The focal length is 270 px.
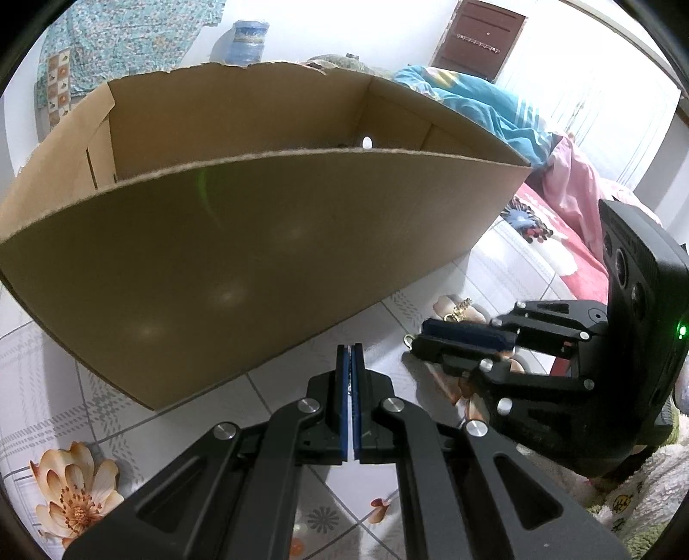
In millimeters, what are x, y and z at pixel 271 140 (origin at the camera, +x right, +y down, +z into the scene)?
(-80, -162, 245)

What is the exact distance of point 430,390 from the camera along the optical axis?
0.148 meters

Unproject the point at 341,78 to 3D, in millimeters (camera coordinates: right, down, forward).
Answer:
(-4, -238, 227)

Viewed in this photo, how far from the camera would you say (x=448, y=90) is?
1.957 feet

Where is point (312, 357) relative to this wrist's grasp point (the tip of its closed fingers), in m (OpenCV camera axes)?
(-0.018, 0.002, 0.011)

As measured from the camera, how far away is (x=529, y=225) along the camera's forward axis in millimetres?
307

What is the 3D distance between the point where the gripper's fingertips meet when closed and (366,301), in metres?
0.040

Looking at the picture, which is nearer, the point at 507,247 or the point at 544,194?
the point at 507,247

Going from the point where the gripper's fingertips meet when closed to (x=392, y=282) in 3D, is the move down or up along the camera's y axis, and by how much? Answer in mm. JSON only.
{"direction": "up", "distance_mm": 40}

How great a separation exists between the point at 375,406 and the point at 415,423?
0.016 meters

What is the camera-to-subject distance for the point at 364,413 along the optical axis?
74 mm

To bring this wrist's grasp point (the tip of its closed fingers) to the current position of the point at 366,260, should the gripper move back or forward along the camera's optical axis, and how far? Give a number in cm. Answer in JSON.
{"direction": "back", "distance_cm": 2.5}

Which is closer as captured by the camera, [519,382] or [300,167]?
[300,167]

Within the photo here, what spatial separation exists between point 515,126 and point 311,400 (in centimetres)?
82.6

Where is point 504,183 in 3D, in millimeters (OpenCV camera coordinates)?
(95, -64, 129)

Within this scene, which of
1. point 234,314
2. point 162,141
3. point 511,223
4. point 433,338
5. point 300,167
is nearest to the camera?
point 300,167

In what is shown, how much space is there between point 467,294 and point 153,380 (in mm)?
226

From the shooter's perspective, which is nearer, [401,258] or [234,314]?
[234,314]

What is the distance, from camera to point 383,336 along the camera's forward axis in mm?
163

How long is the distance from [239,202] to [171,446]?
118 mm

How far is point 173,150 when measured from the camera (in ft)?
0.597

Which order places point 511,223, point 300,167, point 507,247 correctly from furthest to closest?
point 511,223 > point 507,247 > point 300,167

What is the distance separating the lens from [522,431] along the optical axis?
3.00 inches

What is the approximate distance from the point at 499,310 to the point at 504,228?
0.129 meters

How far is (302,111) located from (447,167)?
235 millimetres

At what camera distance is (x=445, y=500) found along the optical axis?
1.53 inches

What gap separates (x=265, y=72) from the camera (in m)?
0.177
